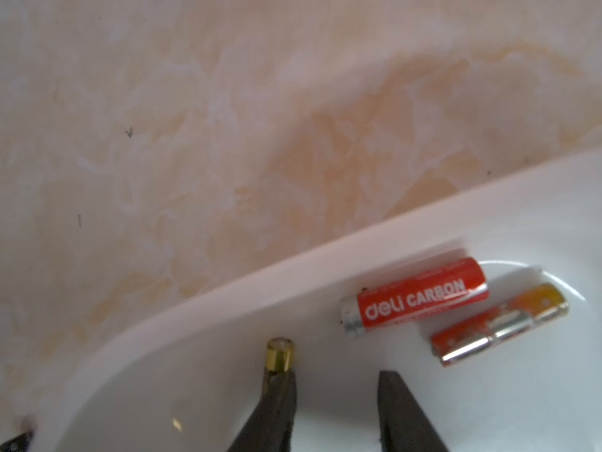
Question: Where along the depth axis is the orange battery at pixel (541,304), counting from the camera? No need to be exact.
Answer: 9 centimetres

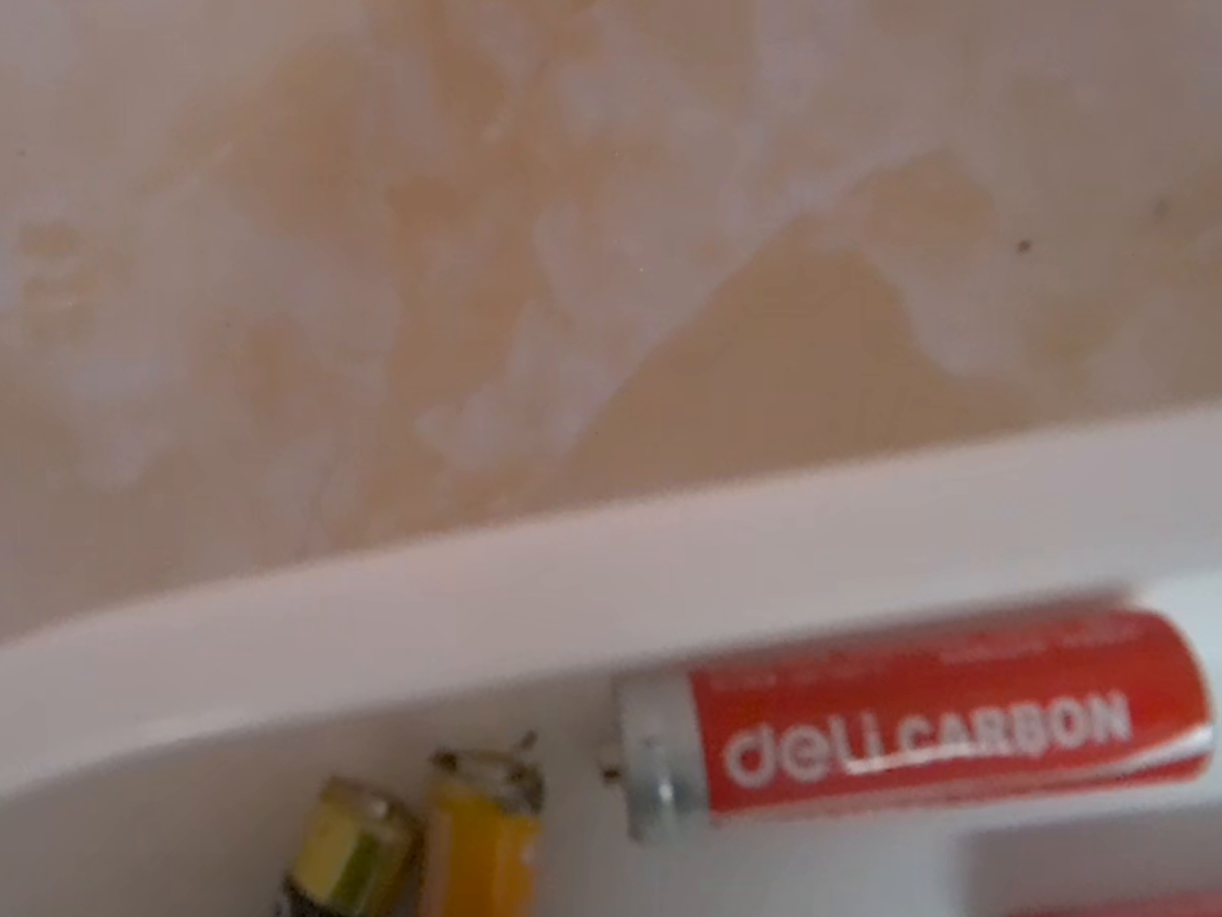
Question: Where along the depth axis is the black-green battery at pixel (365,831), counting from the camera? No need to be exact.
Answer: 10 centimetres

